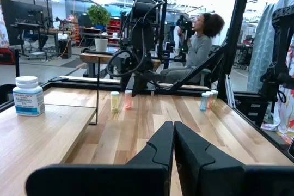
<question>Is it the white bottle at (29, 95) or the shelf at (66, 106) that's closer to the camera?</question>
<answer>The white bottle.</answer>
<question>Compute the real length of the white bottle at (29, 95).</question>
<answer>About 9.2 cm.</answer>
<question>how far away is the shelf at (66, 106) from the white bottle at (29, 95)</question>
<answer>About 10.0 cm.</answer>
